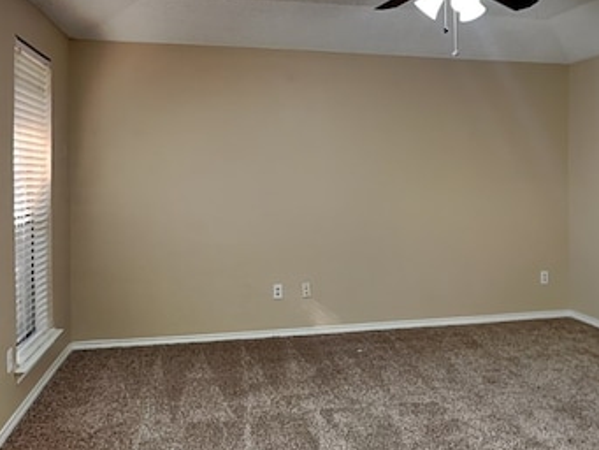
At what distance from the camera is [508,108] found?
442cm

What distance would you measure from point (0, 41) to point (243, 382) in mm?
2272

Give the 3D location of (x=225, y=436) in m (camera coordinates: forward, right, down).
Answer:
(2.66, -0.35, 1.03)

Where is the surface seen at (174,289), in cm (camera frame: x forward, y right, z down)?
(409, -93, 48)

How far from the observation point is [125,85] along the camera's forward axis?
154 inches

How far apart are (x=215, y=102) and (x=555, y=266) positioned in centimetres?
328

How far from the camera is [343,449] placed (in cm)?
250

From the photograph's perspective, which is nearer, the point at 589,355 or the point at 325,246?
the point at 589,355

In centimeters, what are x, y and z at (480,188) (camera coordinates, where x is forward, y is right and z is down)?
(444, 157, -32)

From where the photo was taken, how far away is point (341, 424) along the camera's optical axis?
2.74 m

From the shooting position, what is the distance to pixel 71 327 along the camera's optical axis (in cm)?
401

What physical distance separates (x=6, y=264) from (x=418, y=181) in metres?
2.99

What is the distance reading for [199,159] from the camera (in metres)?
4.03

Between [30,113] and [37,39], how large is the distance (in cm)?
44

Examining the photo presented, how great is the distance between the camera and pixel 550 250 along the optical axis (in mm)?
4581

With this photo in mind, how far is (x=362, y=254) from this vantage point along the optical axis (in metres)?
4.31

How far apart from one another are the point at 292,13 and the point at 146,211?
1.80 m

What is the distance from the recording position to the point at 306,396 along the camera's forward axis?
3104mm

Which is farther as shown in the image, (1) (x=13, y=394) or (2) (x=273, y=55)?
(2) (x=273, y=55)

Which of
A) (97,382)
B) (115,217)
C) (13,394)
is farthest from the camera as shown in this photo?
(115,217)

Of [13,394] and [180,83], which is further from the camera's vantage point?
[180,83]

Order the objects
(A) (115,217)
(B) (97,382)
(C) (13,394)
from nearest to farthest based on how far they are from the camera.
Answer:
(C) (13,394) < (B) (97,382) < (A) (115,217)

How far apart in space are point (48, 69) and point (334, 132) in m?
2.05
